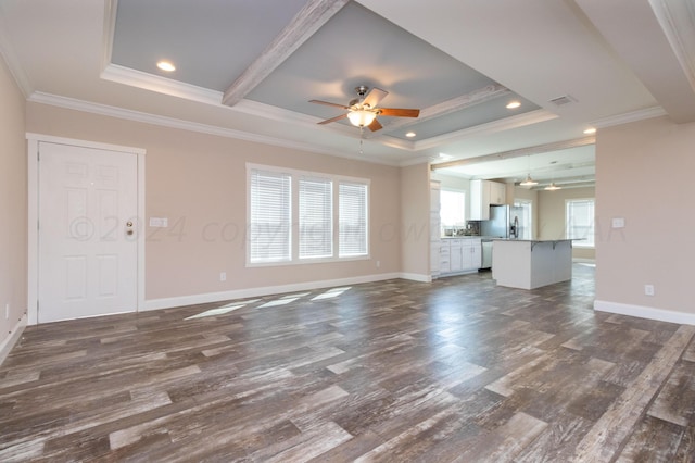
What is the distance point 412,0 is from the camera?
219cm

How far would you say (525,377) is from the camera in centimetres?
258

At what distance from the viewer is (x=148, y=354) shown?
9.95 ft

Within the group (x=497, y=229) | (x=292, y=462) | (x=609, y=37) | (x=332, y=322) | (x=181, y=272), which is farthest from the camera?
(x=497, y=229)

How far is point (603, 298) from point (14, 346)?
6892mm

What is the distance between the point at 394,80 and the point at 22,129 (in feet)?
13.5

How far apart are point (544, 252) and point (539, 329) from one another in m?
3.38

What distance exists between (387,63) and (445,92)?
1075 mm

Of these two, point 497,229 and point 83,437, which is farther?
point 497,229

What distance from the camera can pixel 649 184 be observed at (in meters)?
4.30

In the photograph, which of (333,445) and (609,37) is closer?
(333,445)

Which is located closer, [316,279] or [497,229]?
[316,279]

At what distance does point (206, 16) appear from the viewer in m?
2.65

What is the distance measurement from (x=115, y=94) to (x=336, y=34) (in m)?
2.71

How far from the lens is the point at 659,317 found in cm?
421

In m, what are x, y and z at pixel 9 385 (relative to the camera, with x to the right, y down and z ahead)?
(-2.44, 1.11, 2.42)

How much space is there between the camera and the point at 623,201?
4.52m

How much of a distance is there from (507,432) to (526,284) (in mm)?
5006

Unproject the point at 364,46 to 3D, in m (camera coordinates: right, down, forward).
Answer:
(0.15, -1.67, 3.03)

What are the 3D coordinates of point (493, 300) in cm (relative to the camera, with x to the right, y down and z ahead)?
(231, 109, 532)

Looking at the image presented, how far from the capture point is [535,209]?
12.4m

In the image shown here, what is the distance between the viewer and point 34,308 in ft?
12.8

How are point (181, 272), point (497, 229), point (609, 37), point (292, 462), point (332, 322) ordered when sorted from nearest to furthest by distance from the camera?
point (292, 462)
point (609, 37)
point (332, 322)
point (181, 272)
point (497, 229)
